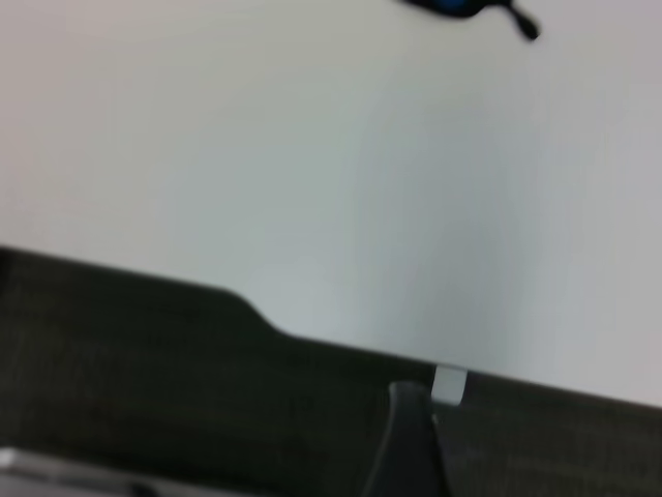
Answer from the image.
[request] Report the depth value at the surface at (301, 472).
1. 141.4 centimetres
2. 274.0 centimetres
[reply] 1. 141.4 centimetres
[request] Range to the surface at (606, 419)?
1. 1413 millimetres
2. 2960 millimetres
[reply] 1. 1413 millimetres
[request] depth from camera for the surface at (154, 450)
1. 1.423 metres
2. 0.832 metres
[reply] 1. 1.423 metres
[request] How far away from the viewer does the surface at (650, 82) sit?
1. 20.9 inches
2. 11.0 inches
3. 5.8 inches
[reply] 1. 20.9 inches
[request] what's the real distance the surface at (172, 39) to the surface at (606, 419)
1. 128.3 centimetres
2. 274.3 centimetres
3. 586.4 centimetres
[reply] 1. 128.3 centimetres
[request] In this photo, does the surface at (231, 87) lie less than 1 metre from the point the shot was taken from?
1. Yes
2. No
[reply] 1. Yes
